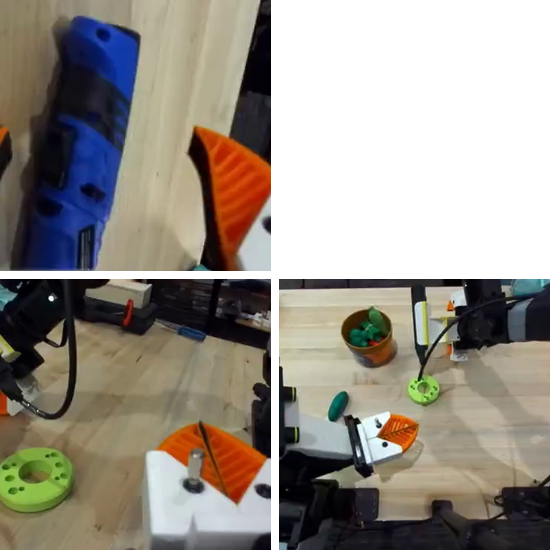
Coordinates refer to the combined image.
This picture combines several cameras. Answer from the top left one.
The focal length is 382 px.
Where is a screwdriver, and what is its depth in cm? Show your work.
Position in the image: (83, 143)
Endpoints: (45, 140), (121, 155)
Apparent size = √((121 - 45)² + (155 - 140)²) = 77 px
Real size ≈ 4.1 cm
Distance = focal length × real size / apparent size = 382 × 4.1 / 77 = 20.3 cm
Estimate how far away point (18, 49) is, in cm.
19.0
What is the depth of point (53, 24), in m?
0.20
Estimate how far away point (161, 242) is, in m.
0.38
